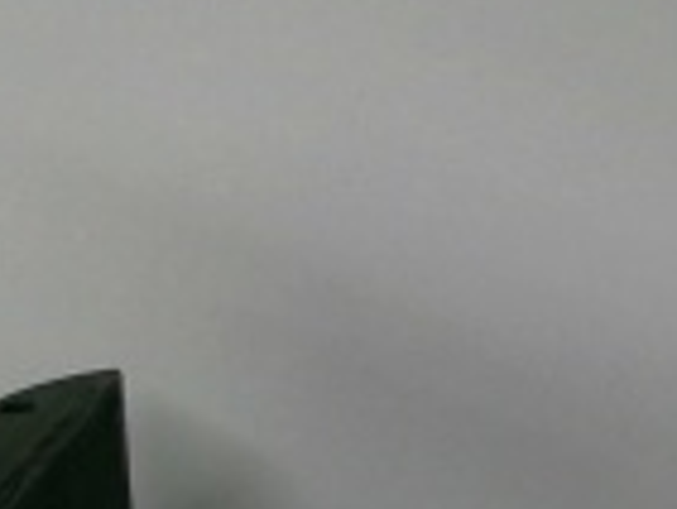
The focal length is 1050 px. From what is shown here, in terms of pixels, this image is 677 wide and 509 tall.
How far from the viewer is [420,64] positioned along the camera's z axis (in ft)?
0.46

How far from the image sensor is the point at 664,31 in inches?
5.48

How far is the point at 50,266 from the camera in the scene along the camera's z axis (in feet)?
0.41

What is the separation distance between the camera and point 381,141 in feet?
0.43

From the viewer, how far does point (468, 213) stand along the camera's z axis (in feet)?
0.41

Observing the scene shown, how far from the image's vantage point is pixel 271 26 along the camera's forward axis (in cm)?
14.4

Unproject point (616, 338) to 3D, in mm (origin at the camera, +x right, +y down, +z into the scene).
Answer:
(31, 9, 115)

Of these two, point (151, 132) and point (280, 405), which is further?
point (151, 132)

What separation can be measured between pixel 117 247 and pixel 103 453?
0.05 metres

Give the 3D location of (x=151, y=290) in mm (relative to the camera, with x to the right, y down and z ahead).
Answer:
(-21, 4, 123)

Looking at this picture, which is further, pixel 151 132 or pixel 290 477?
pixel 151 132

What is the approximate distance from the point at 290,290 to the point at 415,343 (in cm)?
1.6

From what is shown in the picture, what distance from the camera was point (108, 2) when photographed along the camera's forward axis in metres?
0.15

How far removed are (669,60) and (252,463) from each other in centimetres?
7.5

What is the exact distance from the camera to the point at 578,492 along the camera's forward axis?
0.348ft

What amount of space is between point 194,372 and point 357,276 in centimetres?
2.2

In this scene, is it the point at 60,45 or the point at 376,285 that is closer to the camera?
the point at 376,285

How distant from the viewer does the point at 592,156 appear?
0.423ft

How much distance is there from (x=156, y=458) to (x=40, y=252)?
31 millimetres

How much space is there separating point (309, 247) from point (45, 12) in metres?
0.05

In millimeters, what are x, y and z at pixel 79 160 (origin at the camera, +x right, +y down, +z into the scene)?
(-32, -11, 134)
